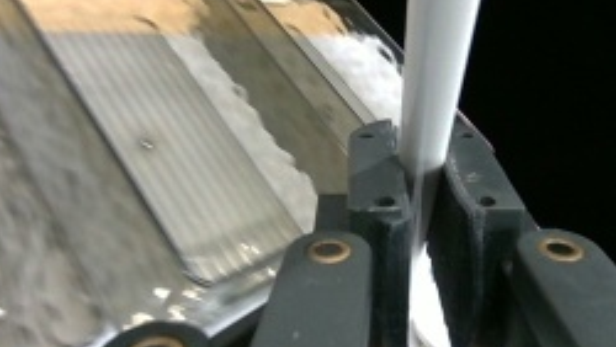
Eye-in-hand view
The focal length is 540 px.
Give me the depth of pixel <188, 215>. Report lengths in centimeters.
approximately 35.3 cm
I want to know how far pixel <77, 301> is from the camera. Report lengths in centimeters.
approximately 22.0 cm
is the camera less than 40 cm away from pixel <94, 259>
yes
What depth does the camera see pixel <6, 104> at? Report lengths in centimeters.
approximately 31.7 cm
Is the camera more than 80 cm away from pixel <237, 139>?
no
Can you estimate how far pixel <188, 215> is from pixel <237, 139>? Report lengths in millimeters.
approximately 90 mm
